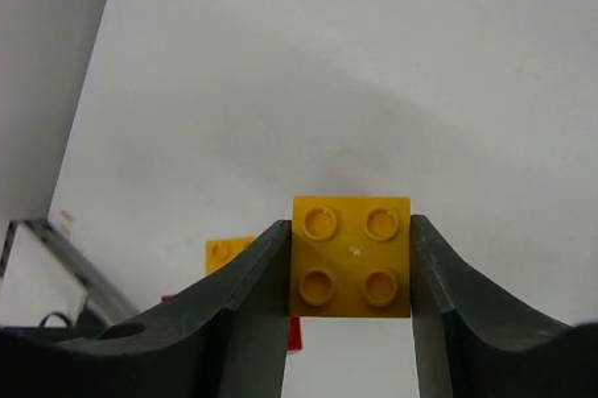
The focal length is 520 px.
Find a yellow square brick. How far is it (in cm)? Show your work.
Location: (349, 239)
Opposite edges: (350, 198), (350, 315)
Size in the image = 315 - 198 = 117 px
True size ~ 3.0 cm
Distance from the camera = focal length * true size / size in the image = 520 * 3.0 / 117 = 13.3 cm
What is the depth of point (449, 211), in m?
0.390
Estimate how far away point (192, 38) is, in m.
0.556
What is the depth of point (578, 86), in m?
0.344
